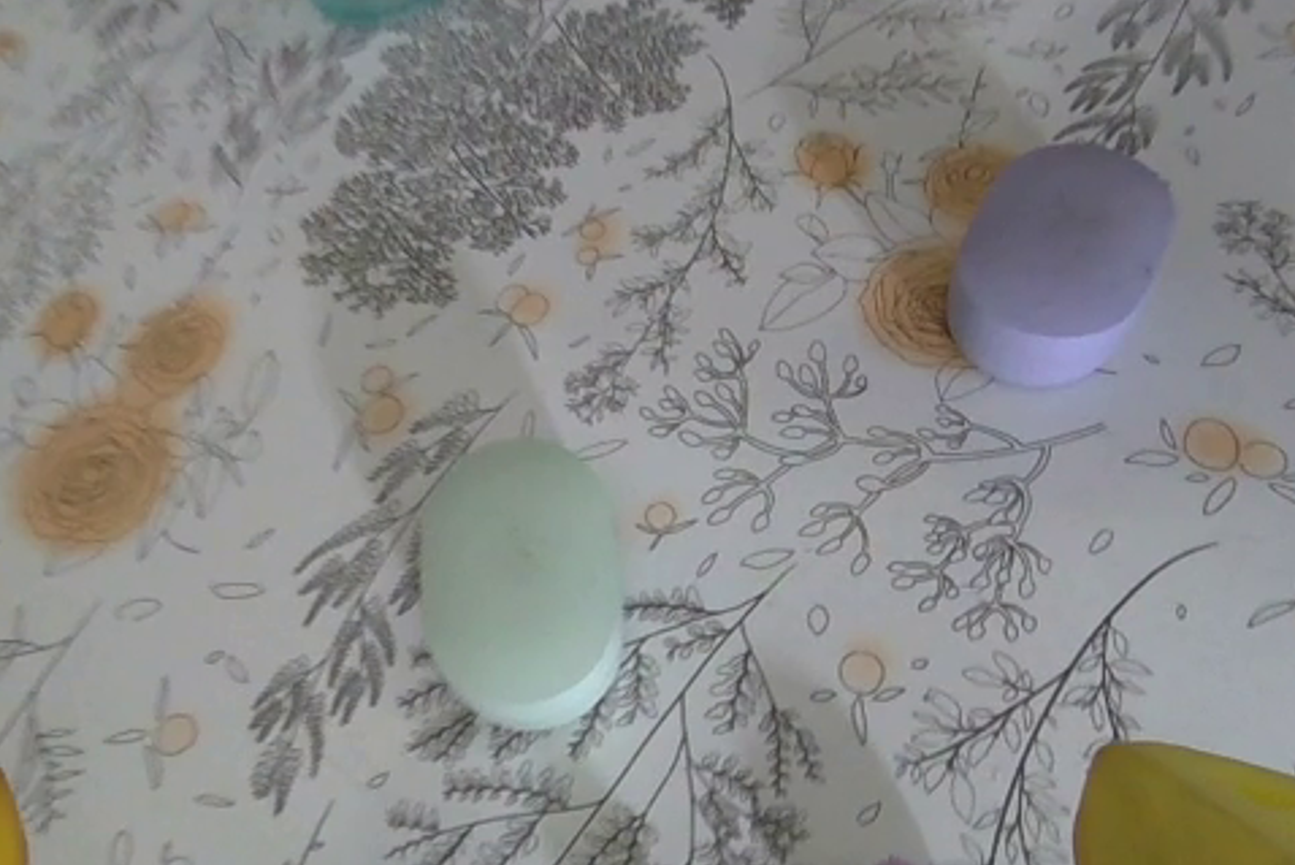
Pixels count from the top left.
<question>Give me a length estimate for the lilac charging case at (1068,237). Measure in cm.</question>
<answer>About 5.9 centimetres.</answer>
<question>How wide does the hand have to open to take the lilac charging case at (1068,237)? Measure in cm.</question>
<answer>Probably around 3.9 centimetres.</answer>
